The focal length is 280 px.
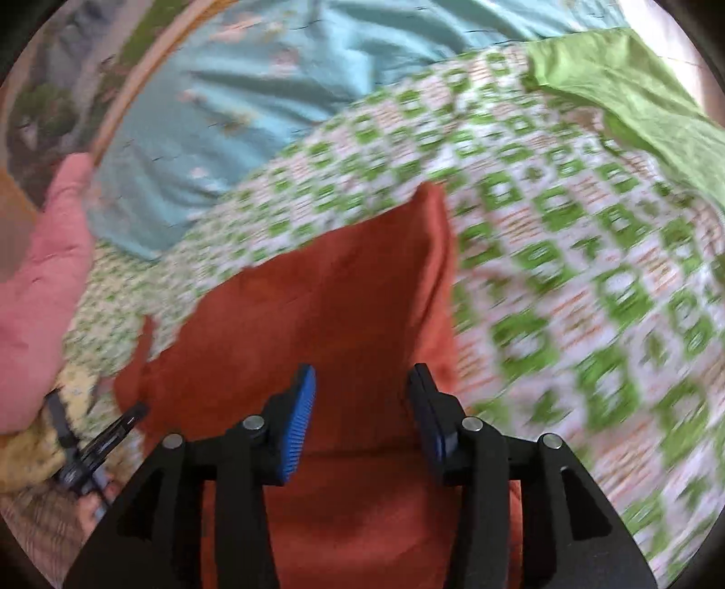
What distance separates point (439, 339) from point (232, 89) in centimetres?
48.0

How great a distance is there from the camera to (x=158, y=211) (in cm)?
49.7

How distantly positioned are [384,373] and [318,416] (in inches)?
2.43

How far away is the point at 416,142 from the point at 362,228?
0.14 m

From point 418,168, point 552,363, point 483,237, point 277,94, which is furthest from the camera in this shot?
point 277,94

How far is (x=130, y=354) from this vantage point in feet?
1.79

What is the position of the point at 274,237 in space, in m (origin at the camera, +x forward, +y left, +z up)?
(0.385, 0.126, 0.082)

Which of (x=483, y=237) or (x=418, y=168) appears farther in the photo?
(x=418, y=168)

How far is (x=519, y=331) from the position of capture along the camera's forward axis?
0.15 metres

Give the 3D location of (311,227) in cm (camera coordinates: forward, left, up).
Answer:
(36.3, 6.8, 8.9)

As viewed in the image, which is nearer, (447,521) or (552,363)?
(447,521)

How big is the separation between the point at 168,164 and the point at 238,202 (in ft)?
0.61

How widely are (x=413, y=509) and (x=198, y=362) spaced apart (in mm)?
323

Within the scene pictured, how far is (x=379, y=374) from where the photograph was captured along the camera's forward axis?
17.8 centimetres

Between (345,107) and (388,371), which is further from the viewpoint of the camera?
(345,107)

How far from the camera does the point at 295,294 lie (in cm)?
30.2

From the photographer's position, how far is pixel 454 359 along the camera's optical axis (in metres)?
0.16

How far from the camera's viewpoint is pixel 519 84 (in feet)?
0.90

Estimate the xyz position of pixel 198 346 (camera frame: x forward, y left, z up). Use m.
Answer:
(0.338, 0.228, -0.072)

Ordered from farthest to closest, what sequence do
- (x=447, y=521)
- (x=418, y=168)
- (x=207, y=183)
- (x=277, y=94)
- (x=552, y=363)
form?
(x=207, y=183)
(x=277, y=94)
(x=418, y=168)
(x=552, y=363)
(x=447, y=521)

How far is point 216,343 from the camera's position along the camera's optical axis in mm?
326

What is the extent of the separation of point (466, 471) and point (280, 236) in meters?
0.37

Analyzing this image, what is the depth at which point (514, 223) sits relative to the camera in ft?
0.64
